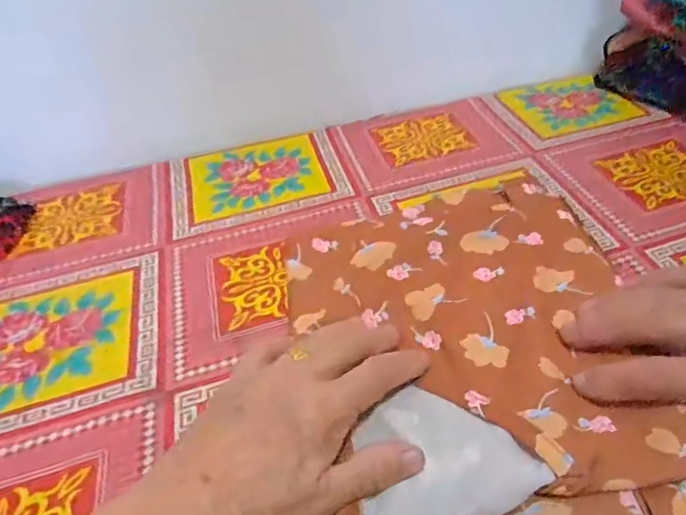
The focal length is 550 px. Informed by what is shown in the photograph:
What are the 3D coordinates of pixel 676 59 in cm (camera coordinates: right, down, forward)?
(31.0, -18.3, 47.4)

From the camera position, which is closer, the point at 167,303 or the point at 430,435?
the point at 430,435

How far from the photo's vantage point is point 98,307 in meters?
0.415

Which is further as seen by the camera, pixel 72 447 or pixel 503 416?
pixel 72 447

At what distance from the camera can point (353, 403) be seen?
273 millimetres

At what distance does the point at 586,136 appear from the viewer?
1.577ft

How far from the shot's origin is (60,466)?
12.63 inches

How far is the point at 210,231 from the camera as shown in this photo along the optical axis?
0.467 meters

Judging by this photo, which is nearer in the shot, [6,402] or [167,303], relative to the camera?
[6,402]

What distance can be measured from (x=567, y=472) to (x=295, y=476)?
0.408 feet

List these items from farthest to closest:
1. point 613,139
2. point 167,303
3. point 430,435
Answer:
point 613,139
point 167,303
point 430,435

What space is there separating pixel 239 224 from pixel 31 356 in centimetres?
16.8

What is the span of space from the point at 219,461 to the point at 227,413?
0.026 metres

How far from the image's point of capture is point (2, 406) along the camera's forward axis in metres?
0.363

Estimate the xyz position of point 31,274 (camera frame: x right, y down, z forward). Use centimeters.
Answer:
(-22.7, 1.4, 45.5)

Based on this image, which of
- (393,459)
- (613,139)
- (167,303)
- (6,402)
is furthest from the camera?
(613,139)

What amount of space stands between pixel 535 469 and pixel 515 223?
0.180 metres

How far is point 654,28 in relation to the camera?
48.8cm

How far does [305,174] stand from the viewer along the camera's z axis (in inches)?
20.17

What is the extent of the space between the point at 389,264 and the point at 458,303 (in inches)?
2.31

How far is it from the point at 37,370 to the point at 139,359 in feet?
0.207

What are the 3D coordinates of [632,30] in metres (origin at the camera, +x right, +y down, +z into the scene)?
(0.286, -0.223, 0.510)

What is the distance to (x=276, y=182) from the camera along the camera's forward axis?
1.673 ft
